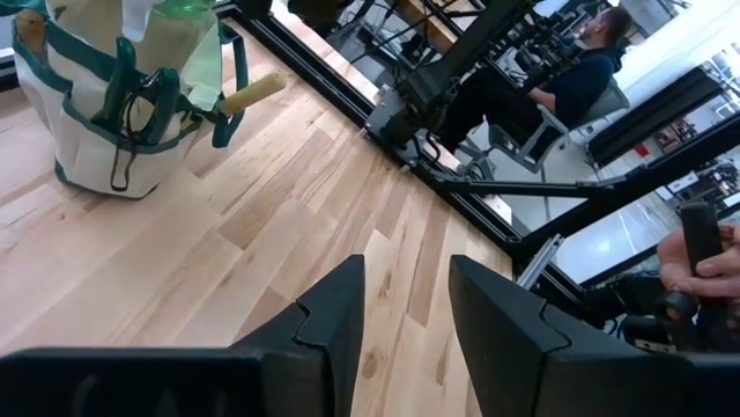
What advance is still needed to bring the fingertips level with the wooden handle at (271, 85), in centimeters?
26.3 centimeters from the fingertips.
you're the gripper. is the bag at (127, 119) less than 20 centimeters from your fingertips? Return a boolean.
False
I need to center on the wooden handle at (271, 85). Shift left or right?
Left, I think.
